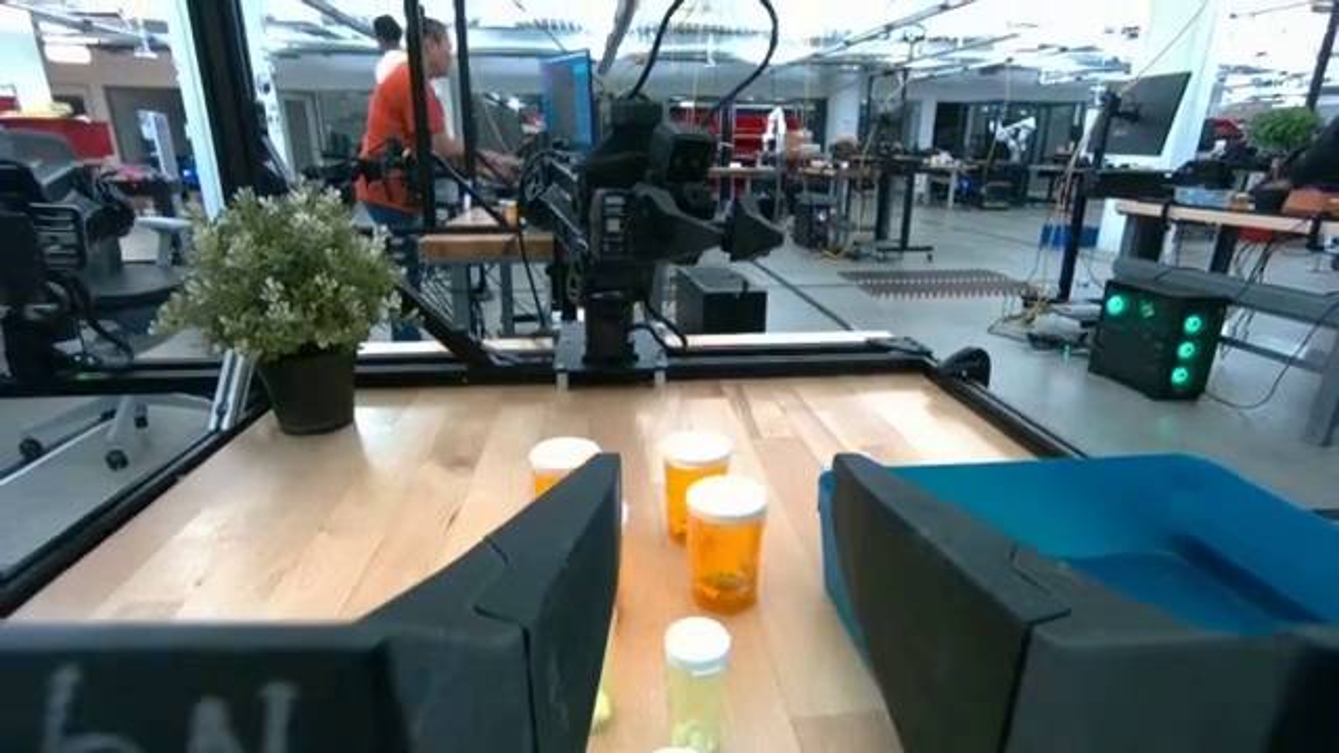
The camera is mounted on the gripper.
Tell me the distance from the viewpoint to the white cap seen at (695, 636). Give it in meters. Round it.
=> 0.28 meters
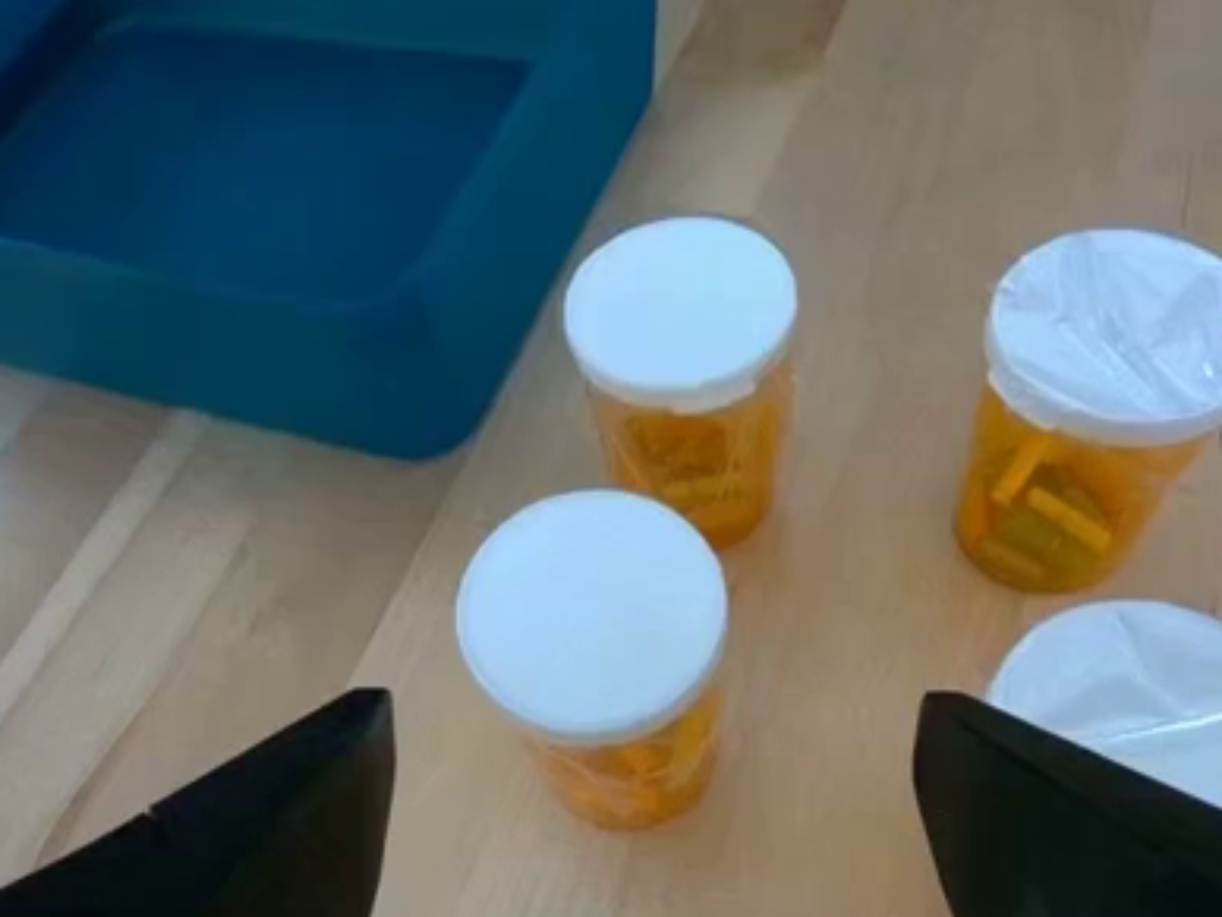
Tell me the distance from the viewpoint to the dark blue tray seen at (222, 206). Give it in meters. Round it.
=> 0.34 meters
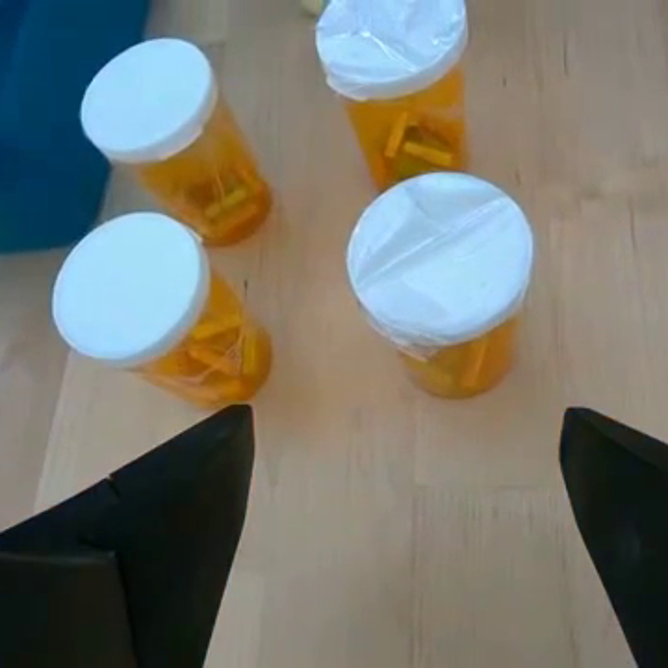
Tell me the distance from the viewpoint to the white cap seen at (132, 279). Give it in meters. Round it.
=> 0.17 meters
